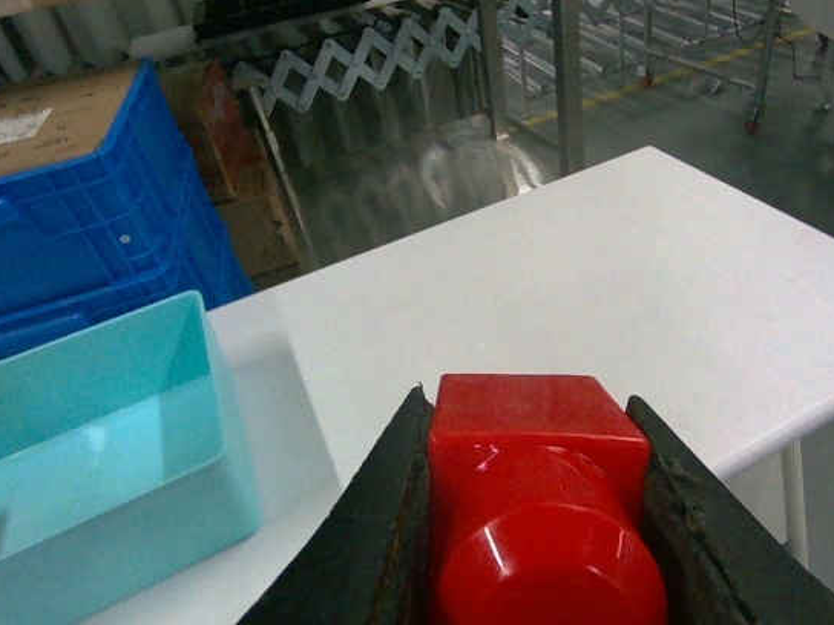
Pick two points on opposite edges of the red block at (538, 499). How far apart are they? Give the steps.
True span ≈ 2.9 cm
Opposite edges: (431, 499), (641, 499)
Apparent span = 641 − 431 = 210 px
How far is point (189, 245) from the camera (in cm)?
87.0
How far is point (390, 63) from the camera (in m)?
1.67
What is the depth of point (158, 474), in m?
0.55
